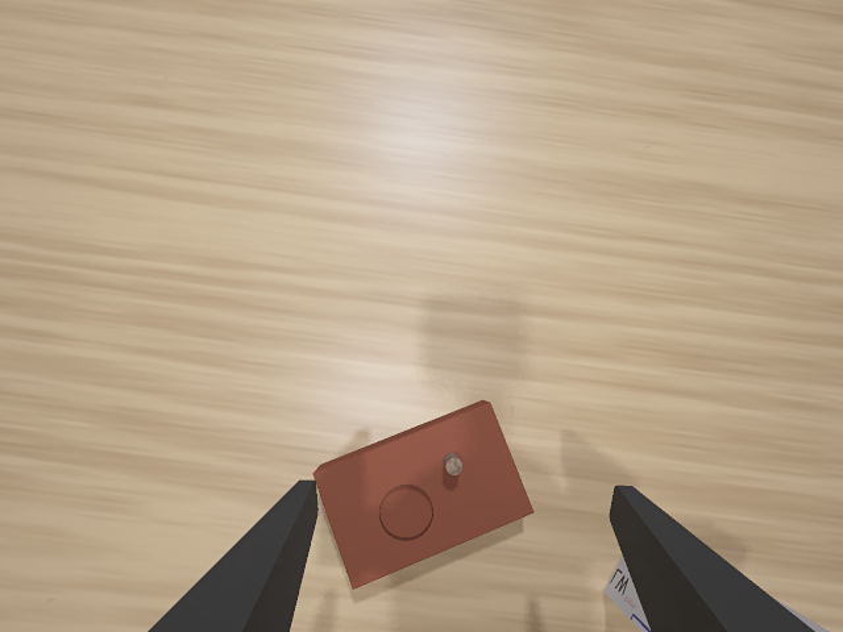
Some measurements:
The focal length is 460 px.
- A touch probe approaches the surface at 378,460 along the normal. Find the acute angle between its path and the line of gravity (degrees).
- ~0 degrees
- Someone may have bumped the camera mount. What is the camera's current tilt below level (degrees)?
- ~82 degrees
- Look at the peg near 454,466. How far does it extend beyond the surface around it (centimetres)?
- ~1.3 cm
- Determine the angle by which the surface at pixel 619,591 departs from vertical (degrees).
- ~0 degrees
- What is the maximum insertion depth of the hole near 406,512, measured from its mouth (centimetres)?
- ~0.4 cm
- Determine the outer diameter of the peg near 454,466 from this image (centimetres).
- ~0.7 cm
